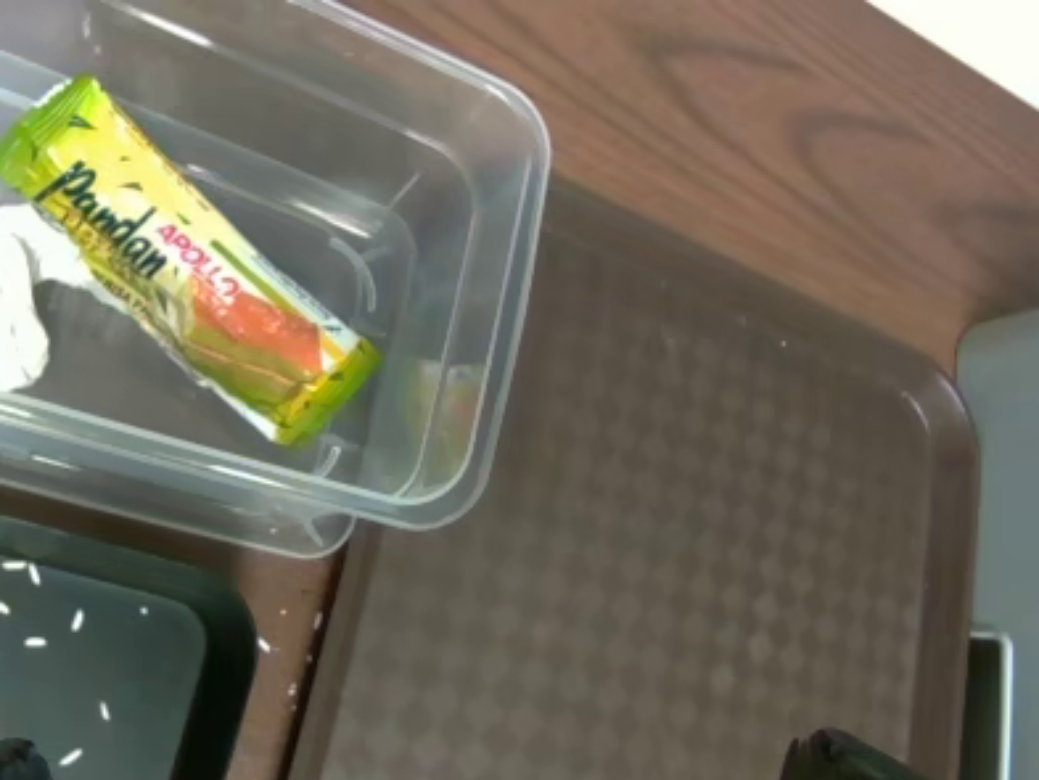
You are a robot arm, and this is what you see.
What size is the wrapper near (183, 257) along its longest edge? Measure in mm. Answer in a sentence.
In the real world, the longest dimension of the wrapper near (183, 257) is about 135 millimeters.
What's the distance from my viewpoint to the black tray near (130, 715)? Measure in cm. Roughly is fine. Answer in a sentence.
The black tray near (130, 715) sits 28 centimeters from the camera.
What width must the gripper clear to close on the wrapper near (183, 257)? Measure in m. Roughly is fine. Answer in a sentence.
The wrapper near (183, 257) measures 0.04 meters across.
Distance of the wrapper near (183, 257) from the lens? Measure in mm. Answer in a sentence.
In this image, the depth of the wrapper near (183, 257) is roughly 288 millimeters.
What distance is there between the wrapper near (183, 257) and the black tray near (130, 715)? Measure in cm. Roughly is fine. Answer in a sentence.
The distance of the wrapper near (183, 257) from the black tray near (130, 715) is about 15 centimeters.
